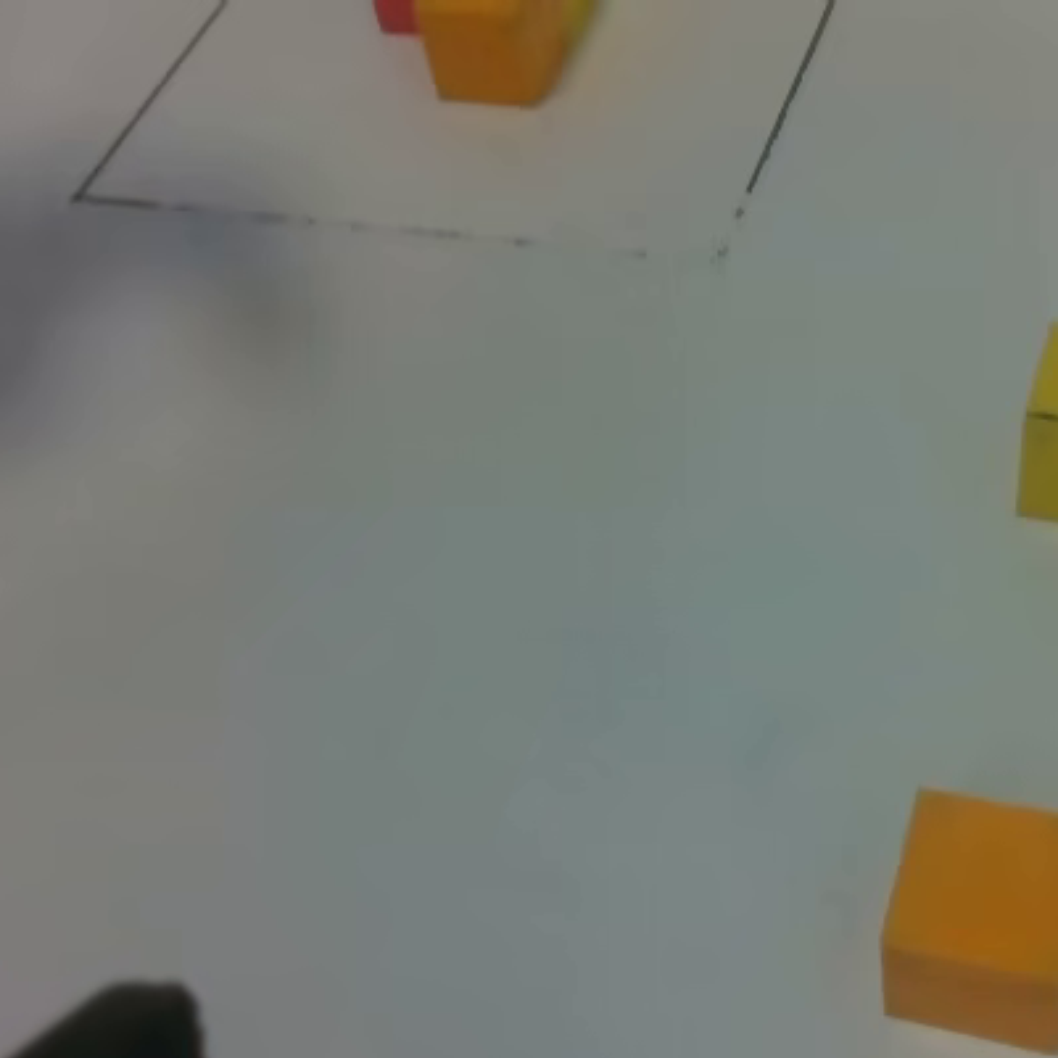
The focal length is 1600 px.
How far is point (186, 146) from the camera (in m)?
0.609
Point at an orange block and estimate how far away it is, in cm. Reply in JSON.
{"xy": [985, 903], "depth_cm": 35.0}
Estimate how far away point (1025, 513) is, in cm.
46.8
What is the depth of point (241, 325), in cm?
54.3
